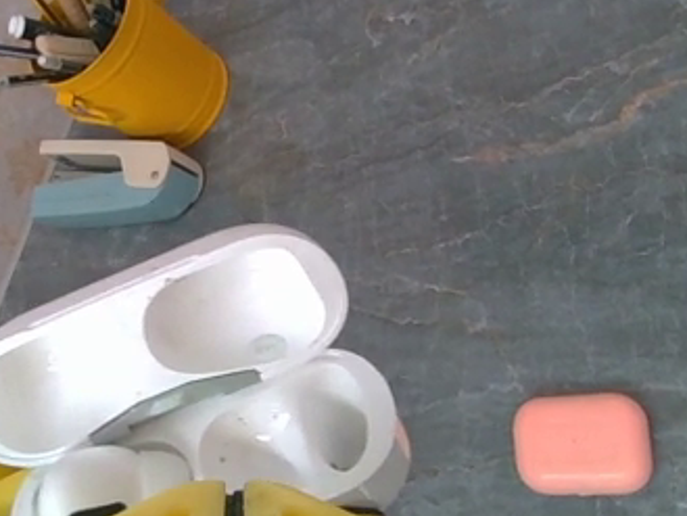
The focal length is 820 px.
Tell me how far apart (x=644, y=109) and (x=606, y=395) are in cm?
15.7

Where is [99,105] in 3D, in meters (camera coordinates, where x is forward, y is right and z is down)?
(0.539, -0.167, -0.104)

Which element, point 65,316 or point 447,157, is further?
point 447,157

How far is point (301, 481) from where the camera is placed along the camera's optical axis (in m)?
0.116

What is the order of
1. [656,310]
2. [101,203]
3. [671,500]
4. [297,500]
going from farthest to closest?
1. [101,203]
2. [656,310]
3. [671,500]
4. [297,500]

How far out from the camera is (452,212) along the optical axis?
48.4 centimetres

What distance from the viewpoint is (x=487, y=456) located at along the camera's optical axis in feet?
1.410

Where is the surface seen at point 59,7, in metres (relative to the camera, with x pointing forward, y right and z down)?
(0.550, -0.201, -0.178)

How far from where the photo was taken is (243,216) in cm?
55.6

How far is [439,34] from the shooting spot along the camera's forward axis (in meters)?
0.529

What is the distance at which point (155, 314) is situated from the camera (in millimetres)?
115

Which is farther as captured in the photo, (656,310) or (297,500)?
(656,310)

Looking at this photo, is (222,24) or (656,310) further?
(222,24)

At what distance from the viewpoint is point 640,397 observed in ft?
1.334

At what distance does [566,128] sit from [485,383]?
148mm

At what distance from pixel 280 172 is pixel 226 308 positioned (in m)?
0.442

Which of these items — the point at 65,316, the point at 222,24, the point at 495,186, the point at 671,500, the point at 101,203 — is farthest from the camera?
the point at 222,24

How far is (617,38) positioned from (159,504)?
1.478ft

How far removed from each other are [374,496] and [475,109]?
0.406 meters

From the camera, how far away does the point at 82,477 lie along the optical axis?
0.114 metres

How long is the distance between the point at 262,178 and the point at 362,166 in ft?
0.251

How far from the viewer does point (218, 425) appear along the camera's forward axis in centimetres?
12.1

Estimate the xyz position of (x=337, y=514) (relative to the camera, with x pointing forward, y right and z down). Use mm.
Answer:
(82, -1, 25)
